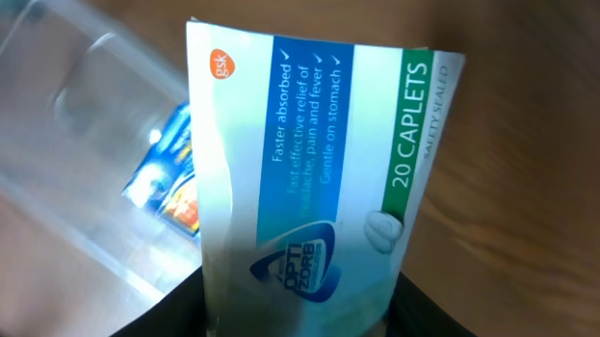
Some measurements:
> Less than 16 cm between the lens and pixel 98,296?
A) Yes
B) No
B
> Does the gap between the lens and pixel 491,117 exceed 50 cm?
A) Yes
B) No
B
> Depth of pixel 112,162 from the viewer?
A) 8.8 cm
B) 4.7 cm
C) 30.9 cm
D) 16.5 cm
C
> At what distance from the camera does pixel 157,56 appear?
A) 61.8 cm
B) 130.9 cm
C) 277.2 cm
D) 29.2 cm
D
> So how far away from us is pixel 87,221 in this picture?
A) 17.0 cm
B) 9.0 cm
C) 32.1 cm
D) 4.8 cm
C
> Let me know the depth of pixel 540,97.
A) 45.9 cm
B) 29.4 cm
B
